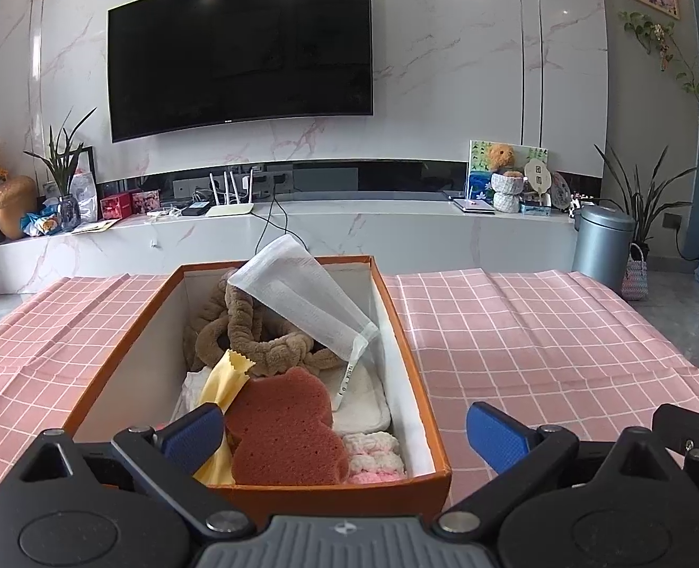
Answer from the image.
Q1. Locate a TV console with one point. It may not be in the frame, in which case answer "absent".
A1. (290, 223)

Q2. Any orange box in view?
A2. yes

Q3. camera to the brown sponge located at (285, 428) distance pls
Tell me briefly. It may not be in the frame, in which case answer "absent".
A3. It's 246 mm away.

Q4. Give the pixel coordinates of a yellow cloth. It may not be in the frame, in which case answer "absent".
A4. (224, 388)

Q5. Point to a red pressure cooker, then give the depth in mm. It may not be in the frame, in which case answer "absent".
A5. absent

Q6. How far off is the point at (244, 123) from whoever took this picture? Tell me briefly.
A6. Around 1619 mm.

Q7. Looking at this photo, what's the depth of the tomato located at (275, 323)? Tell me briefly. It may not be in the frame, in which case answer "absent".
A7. absent

